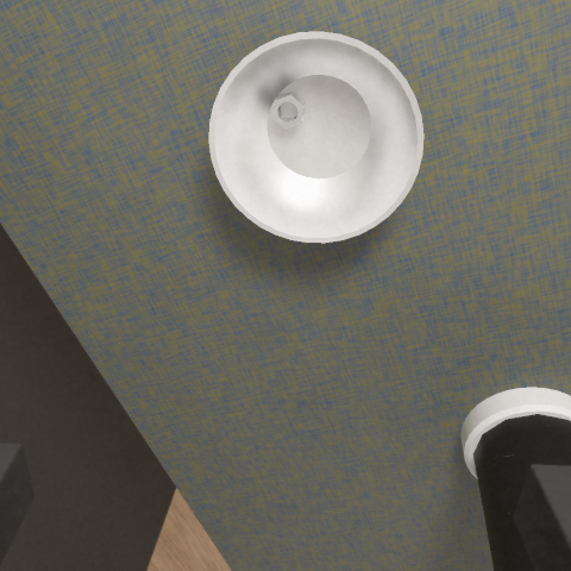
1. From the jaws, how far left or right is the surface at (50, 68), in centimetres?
13.4 centimeters to the left.
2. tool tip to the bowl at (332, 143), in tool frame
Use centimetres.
2.6 centimeters to the right / 0.5 centimeters up / 24.0 centimeters forward.
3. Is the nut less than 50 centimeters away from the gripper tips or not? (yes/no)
Yes.
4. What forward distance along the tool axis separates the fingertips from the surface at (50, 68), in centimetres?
26.2 centimeters.
